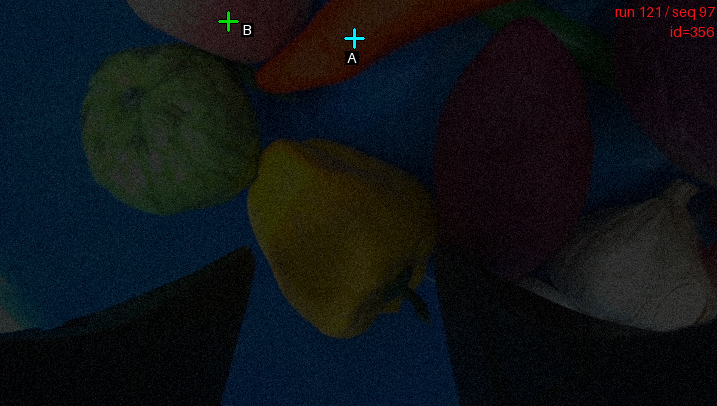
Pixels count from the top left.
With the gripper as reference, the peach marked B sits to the left.
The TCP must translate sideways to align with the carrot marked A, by 5 millimetres right.
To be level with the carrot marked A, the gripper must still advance 34 millimetres.
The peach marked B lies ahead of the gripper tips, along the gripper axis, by 49 millimetres.
